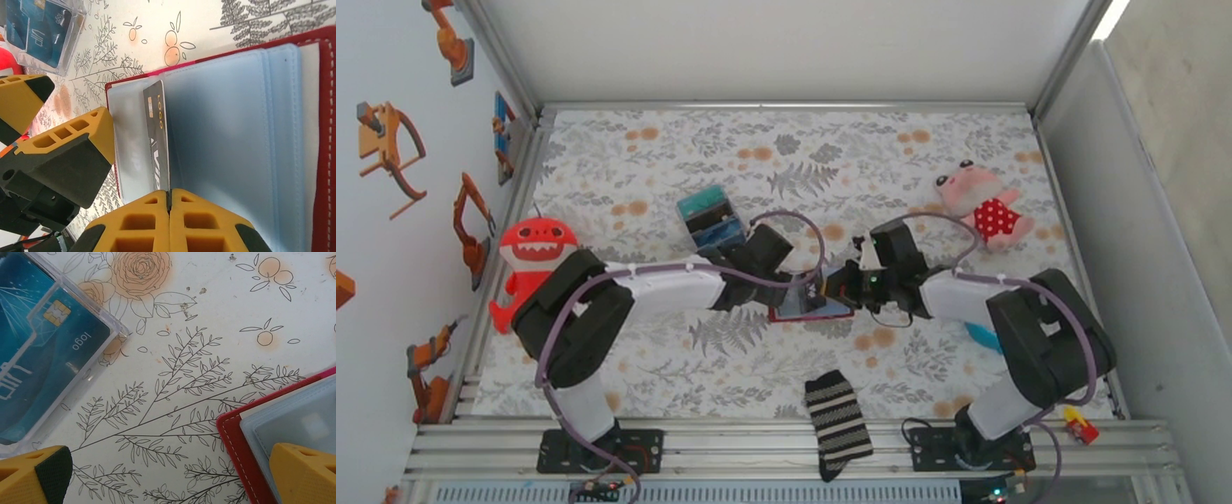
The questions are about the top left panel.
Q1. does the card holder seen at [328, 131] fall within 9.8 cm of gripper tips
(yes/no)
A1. yes

